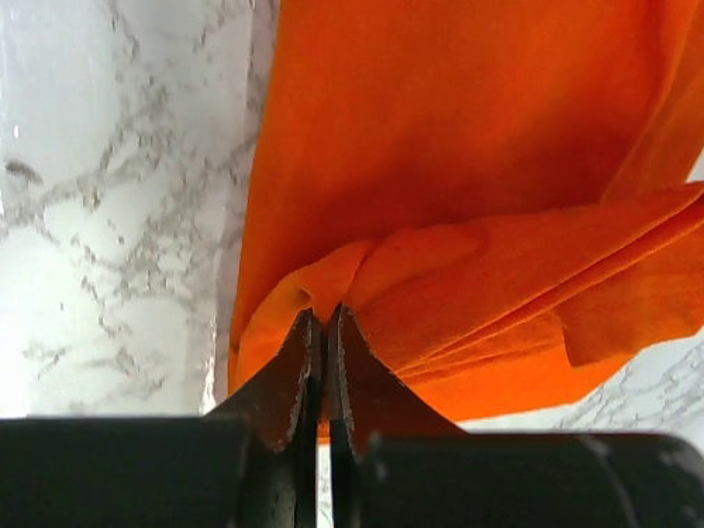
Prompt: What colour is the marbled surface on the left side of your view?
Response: White with grey veins

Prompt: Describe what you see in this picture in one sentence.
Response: A dark two-fingered gripper is at a partly folded orange cloth lying on a white and grey marble-patterned surface.

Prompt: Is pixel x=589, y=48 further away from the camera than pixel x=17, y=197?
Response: Yes.

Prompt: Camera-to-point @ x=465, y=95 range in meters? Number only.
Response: 0.166

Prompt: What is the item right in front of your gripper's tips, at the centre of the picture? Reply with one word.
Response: Cloth

